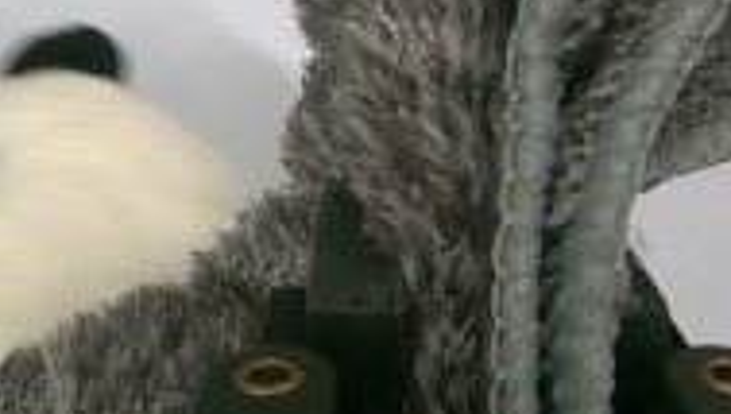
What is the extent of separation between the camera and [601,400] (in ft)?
0.239

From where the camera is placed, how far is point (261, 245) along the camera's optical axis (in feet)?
0.376

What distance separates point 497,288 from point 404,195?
16 mm

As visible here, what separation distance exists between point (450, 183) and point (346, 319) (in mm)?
17

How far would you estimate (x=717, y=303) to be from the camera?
9.39 inches

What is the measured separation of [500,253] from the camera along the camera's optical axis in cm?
7.6

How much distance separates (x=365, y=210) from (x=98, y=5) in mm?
259

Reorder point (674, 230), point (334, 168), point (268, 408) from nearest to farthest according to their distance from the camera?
point (268, 408) < point (334, 168) < point (674, 230)

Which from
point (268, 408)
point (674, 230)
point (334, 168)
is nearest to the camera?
point (268, 408)

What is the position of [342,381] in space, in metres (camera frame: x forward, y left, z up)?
(0.081, 0.002, -0.017)

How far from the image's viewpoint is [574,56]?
0.079m

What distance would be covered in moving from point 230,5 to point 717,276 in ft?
0.619

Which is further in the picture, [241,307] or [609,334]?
[241,307]

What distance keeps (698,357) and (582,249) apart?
1.4 cm

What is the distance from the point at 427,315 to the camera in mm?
83

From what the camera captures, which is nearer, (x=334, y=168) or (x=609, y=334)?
(x=609, y=334)

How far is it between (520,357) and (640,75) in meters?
0.028

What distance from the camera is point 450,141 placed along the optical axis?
3.34 inches

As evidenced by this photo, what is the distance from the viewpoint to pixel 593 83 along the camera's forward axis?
7.9cm

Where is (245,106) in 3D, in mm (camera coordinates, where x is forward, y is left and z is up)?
(292, 41, 35)

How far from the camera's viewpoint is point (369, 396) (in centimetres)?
8.1

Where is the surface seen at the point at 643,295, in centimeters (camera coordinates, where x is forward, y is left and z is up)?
(8.2, -2.7, -0.9)
